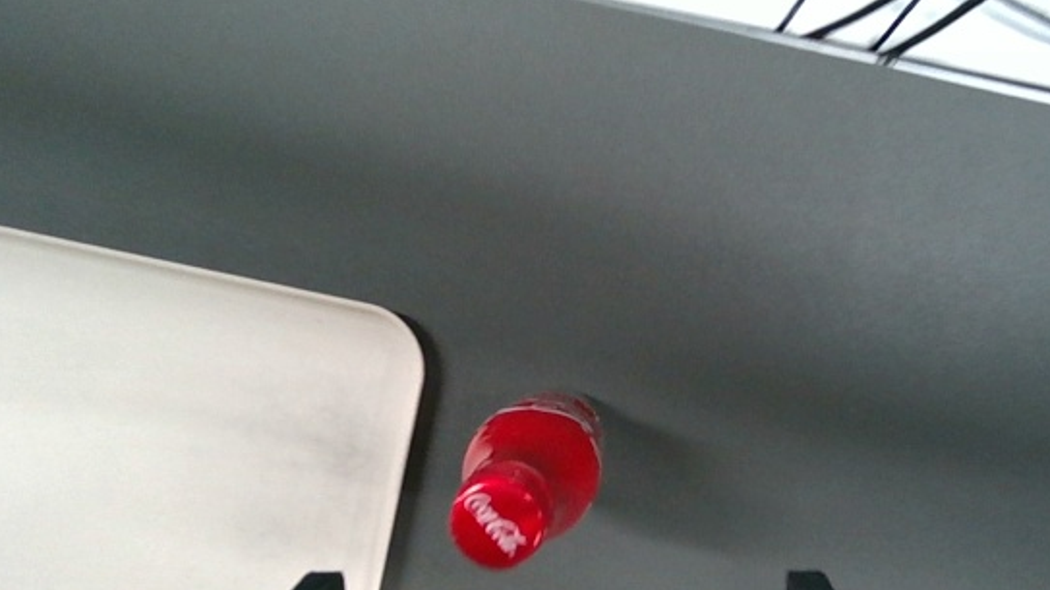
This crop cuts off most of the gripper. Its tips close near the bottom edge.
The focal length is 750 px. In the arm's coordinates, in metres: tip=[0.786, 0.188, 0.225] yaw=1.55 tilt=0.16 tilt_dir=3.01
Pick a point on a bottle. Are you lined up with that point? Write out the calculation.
Bottle: pixel (532, 480)
Going straight down, the gripper lands at: (572, 499)
Gap right in the image ≈ -0.010 m
Gap up in the image ≈ 0.012 m
Image right, in the arm's axes = (cos(yaw), sin(yaw)) = (cos(1.55), sin(1.55)) = (0.021, 1.000)
Image up, in the arm's axes = (-sin(yaw), cos(yaw)) = (-1.000, 0.021)
Move = gap right × image right + gap up × image up = -0.010 × (0.021, 1.000) + 0.012 × (-1.000, 0.021) = (-0.012, -0.010) m
Goal = tip + move = (0.786, 0.188) + (-0.012, -0.010) = (0.774, 0.178) m
Distance to move = √((-0.012)² + (-0.010)²) = 0.016 m
Lined up (within 0.02 m)? 0.016 < 0.02, so yes
